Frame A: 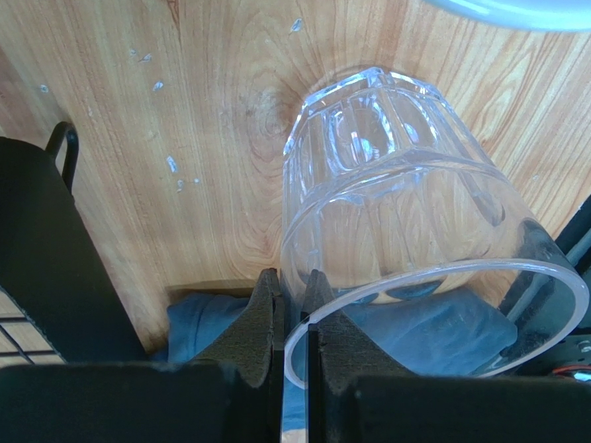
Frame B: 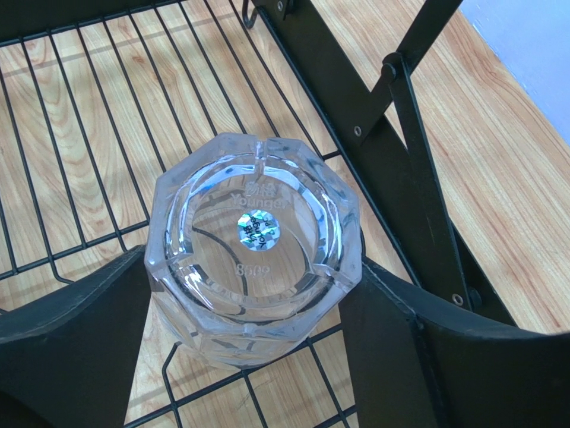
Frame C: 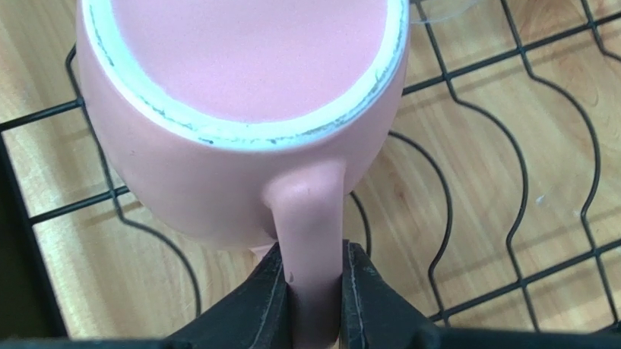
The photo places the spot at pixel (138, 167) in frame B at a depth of 23 cm.
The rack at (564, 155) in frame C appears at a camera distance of 23 cm.
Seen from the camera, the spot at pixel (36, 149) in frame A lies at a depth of 14 cm.
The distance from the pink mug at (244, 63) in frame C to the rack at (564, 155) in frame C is 19 cm.
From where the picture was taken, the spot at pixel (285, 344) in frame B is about 12 cm away.
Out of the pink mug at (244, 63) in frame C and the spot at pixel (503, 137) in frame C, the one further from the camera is the spot at pixel (503, 137) in frame C.
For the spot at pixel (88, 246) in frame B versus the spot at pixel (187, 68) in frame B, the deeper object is the spot at pixel (187, 68) in frame B.
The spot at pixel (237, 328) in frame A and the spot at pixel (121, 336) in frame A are 14 cm apart.
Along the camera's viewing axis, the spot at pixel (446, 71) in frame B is 31 cm out.
